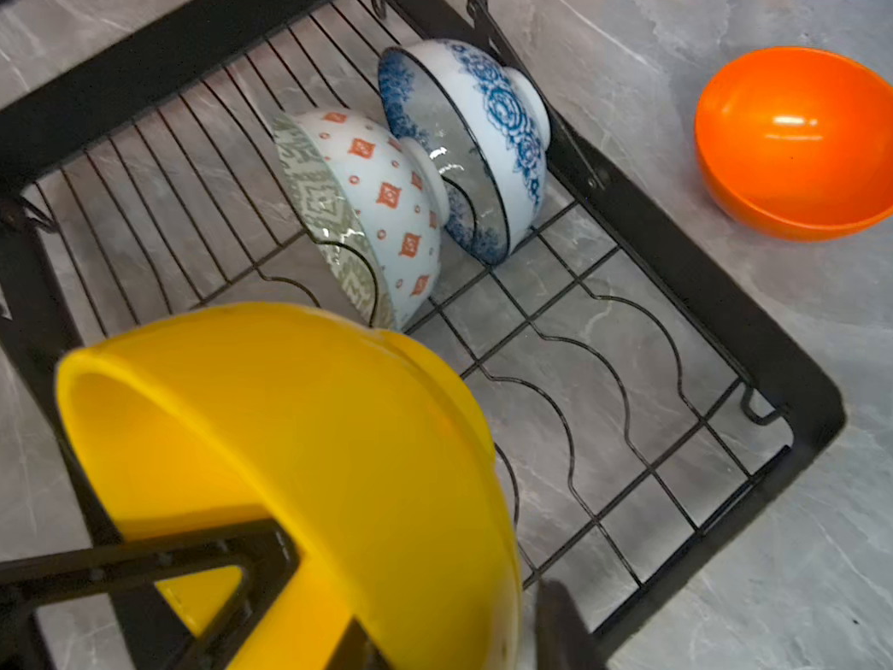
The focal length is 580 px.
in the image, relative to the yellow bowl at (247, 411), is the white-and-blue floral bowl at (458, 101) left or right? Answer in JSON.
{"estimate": "right"}
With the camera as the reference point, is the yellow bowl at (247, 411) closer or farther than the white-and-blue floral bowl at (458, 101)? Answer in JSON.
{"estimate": "closer"}
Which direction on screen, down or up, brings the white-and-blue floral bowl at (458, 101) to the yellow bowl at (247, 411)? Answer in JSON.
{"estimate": "down"}
